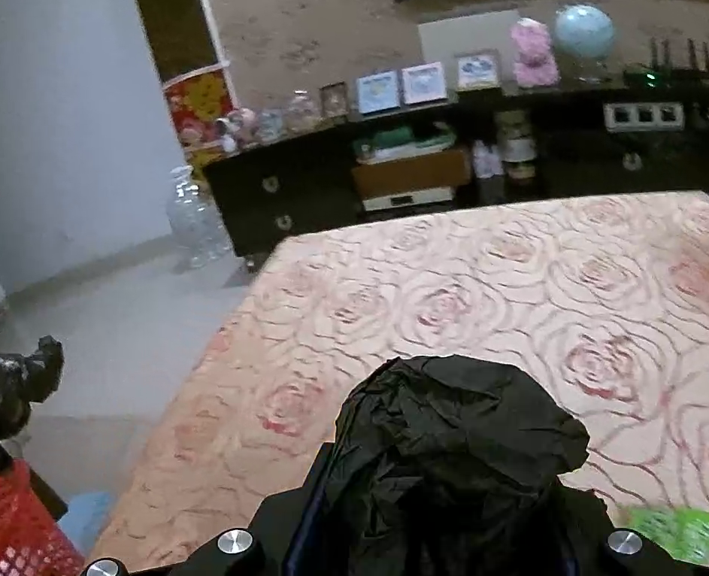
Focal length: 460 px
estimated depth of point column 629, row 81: 1108 millimetres
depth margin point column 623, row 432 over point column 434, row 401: 164 millimetres
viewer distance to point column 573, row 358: 334 millimetres
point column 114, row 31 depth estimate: 1747 millimetres
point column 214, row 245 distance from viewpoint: 1986 millimetres
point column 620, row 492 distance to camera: 223 millimetres
